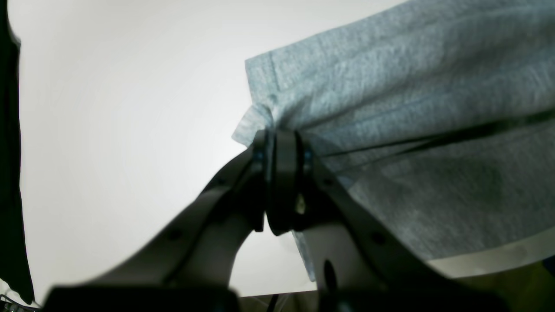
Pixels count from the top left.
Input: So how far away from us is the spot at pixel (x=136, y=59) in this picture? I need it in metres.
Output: About 0.237 m.
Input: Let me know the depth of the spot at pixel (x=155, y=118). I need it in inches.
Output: The spot at pixel (x=155, y=118) sits about 9.6 in away.
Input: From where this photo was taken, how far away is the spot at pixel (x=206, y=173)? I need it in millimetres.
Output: That's 239 mm.
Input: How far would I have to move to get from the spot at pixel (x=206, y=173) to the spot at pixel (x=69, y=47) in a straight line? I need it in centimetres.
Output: Roughly 20.9 cm.
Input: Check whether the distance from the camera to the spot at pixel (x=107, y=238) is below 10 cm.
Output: No
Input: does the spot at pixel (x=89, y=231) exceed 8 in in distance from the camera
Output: Yes
